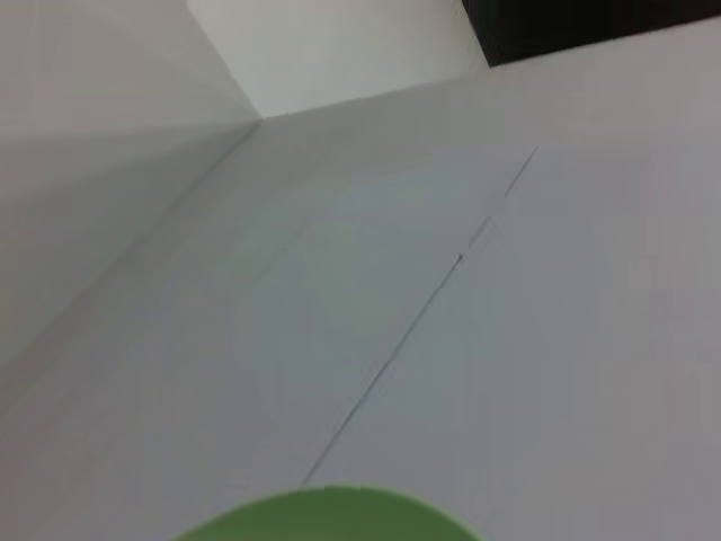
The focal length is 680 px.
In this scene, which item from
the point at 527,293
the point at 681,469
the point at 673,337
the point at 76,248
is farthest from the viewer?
the point at 76,248

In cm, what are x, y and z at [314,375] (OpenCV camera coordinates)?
(-6.3, 12.3, 80.8)

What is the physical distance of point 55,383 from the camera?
1.131 metres

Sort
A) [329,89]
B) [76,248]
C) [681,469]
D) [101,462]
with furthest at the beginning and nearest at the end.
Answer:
[329,89]
[76,248]
[101,462]
[681,469]

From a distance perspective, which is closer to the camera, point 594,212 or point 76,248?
point 594,212

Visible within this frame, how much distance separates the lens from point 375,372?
2.502ft

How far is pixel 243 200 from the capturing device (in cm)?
139.1

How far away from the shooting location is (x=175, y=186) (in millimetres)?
1639

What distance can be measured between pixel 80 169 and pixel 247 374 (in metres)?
0.797

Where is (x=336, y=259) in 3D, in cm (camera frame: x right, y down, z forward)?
(-4.7, -1.8, 99.9)

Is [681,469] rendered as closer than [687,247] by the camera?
Yes

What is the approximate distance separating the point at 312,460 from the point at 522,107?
26.76 inches

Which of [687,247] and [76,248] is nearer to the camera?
[687,247]

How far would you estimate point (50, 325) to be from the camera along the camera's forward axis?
1373 millimetres

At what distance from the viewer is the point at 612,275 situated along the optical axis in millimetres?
705

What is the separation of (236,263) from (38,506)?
0.468 metres

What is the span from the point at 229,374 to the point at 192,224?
0.610 metres

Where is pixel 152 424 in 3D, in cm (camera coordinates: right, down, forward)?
(-27.9, 19.7, 89.0)

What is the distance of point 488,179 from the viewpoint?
3.196 ft

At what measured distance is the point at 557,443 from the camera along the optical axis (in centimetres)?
58.2

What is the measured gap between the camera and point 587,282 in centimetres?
71.5

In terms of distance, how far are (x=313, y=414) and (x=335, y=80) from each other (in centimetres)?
152.7

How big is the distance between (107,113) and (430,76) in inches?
51.97
